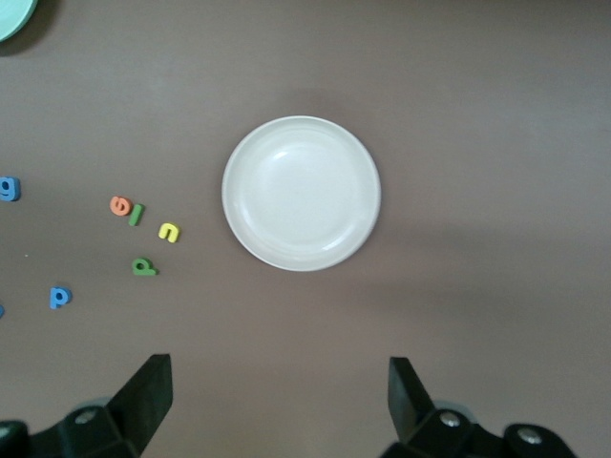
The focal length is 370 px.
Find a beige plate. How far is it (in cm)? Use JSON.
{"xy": [302, 195], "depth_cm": 48.9}
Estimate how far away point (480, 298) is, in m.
0.513
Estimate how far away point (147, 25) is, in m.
0.457
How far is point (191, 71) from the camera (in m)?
0.466
